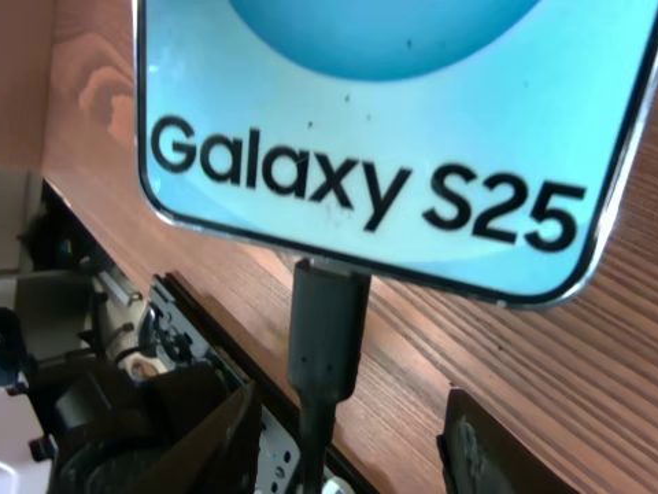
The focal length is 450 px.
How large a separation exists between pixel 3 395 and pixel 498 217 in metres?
0.318

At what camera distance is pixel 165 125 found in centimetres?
6.8

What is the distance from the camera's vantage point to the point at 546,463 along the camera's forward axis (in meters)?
0.232

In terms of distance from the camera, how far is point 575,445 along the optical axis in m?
0.222

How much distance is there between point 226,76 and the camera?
63mm

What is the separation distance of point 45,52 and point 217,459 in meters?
0.762

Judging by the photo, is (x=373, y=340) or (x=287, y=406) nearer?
(x=373, y=340)

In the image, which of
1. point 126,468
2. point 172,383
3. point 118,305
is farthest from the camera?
point 118,305

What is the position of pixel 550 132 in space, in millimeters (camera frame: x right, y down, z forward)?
(26, -13, 50)

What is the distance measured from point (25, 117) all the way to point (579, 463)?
31.01 inches

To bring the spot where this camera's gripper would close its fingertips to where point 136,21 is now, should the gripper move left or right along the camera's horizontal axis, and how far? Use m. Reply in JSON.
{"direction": "left", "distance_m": 0.033}

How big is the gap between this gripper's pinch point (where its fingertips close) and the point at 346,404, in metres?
0.245

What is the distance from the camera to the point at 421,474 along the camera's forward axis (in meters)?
0.287

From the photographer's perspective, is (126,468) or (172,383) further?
(172,383)

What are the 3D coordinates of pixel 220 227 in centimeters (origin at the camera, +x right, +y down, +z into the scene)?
(-1.7, -0.3, 7.0)

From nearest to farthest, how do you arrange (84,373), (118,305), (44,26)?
(84,373), (44,26), (118,305)

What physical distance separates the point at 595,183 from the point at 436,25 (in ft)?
0.086

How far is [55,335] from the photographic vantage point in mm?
2490

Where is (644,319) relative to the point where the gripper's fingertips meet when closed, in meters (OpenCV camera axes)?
(0.141, -0.001, 0.102)

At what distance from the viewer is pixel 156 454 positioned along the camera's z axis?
29.7 centimetres

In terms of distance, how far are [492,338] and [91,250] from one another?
92.87 inches

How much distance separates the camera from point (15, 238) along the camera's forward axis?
2162 millimetres

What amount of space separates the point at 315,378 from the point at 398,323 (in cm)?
21.5

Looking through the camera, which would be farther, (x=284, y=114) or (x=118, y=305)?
(x=118, y=305)

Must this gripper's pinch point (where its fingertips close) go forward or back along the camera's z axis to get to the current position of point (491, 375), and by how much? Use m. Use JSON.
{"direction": "forward", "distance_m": 0.155}

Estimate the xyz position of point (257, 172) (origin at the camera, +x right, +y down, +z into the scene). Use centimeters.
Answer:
(-1.0, -1.1, 6.5)

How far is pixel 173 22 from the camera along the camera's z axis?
0.064 metres
